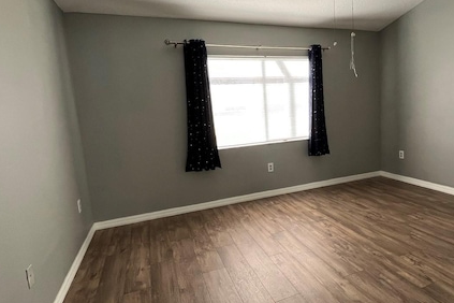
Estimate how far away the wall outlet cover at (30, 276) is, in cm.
137.4
